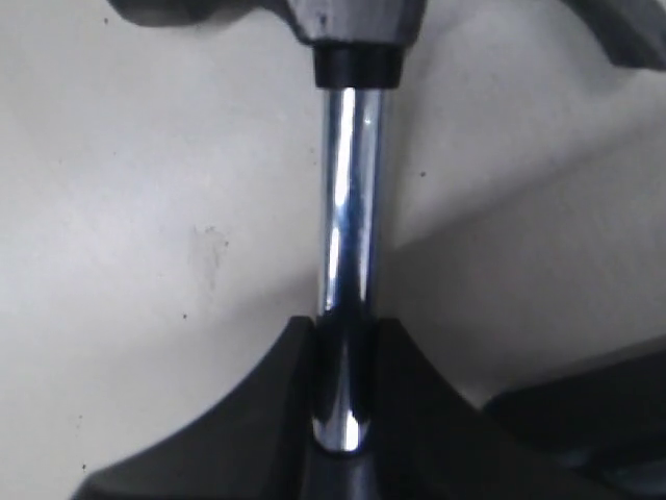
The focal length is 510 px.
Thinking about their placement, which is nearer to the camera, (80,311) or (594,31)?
(594,31)

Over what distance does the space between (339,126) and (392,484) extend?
6.2 centimetres

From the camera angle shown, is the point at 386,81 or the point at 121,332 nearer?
the point at 386,81

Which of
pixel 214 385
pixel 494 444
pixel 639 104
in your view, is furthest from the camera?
pixel 214 385

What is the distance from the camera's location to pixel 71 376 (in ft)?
0.460

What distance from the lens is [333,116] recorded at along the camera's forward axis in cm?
9.3

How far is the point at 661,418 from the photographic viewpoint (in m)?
0.093

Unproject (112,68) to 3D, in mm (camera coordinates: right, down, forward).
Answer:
(-46, -34, 109)

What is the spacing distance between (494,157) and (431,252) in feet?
0.076

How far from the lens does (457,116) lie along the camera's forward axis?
9.8 cm

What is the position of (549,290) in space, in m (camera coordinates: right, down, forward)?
(0.044, 0.012, 0.105)

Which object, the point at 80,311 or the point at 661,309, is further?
the point at 80,311

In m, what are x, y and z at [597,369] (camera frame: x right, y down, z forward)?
(0.055, 0.029, 0.108)

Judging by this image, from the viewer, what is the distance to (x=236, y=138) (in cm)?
10.8

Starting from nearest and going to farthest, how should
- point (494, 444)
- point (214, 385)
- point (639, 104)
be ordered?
point (494, 444), point (639, 104), point (214, 385)

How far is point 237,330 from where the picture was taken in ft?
0.409

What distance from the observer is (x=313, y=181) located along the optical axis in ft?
0.355

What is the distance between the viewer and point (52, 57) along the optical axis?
0.110 m

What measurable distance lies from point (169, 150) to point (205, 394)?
0.208ft

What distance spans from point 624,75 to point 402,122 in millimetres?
39

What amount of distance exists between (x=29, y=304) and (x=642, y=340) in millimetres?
144

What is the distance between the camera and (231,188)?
0.112 m
